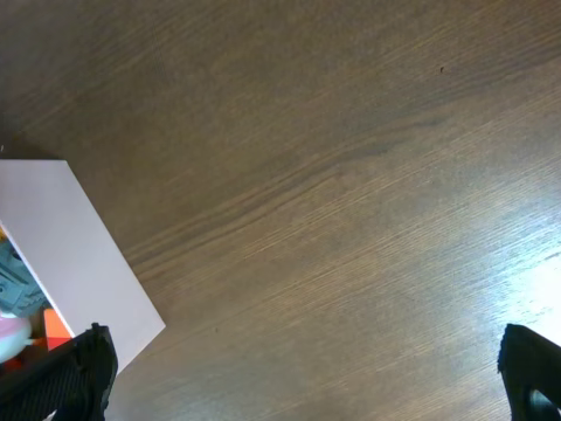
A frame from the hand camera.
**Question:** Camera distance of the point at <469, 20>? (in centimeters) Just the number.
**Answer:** 30.9

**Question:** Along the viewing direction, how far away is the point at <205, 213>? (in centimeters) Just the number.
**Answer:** 35.7

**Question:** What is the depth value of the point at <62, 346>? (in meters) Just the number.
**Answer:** 0.082

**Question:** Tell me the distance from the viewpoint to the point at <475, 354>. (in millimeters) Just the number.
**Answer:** 341

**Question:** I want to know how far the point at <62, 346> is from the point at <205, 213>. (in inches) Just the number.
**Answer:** 10.9

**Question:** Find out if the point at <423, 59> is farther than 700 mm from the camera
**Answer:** No

